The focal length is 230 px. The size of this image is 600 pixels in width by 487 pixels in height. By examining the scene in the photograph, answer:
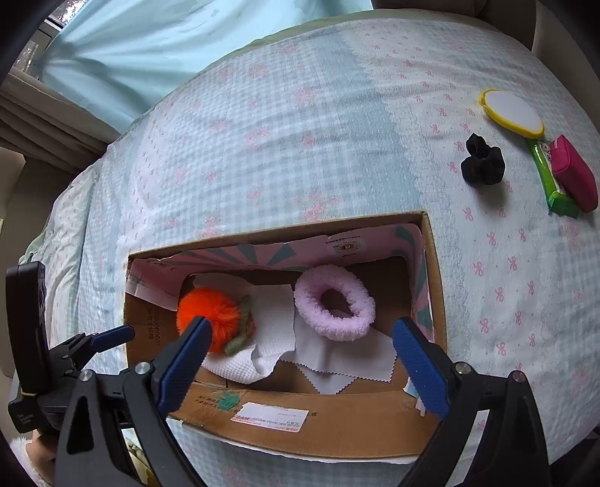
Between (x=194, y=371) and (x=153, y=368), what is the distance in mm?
22

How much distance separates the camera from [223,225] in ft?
1.029

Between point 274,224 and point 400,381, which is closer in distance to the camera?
point 400,381

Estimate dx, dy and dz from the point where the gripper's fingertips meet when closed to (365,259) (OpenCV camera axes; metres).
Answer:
(0.061, -0.034, 0.086)

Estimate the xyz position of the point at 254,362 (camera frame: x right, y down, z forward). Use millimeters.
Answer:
(-47, 107, 215)

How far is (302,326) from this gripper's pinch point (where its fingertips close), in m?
0.111

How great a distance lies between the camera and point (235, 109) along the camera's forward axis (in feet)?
1.182

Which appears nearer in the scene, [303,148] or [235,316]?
[235,316]

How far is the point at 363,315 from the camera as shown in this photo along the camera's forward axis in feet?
0.591

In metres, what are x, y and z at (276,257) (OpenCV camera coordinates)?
(-0.021, 0.001, 0.206)

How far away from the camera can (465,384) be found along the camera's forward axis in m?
0.057

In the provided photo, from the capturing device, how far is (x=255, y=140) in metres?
0.323

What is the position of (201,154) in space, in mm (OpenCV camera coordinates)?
(-183, -188, 366)

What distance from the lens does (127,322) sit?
21.7 cm

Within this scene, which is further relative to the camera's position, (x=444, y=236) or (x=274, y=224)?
(x=274, y=224)

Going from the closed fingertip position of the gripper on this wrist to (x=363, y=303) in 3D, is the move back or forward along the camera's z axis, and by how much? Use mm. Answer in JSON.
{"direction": "forward", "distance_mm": 54}

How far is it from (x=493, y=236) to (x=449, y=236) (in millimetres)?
59

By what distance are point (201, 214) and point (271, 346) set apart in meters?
0.226

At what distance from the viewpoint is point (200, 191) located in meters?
0.345

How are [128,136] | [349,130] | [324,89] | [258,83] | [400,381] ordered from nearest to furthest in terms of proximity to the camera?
[400,381] < [349,130] < [324,89] < [258,83] < [128,136]

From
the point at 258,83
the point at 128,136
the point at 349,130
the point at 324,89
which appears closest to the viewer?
the point at 349,130

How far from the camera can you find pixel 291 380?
0.234 metres

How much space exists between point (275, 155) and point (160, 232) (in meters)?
0.252

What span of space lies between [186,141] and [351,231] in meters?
0.431

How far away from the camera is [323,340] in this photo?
0.223 metres

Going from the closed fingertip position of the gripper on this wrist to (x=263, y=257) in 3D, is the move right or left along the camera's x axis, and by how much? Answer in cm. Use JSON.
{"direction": "left", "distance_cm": 3.6}

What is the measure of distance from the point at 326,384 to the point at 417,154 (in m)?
0.289
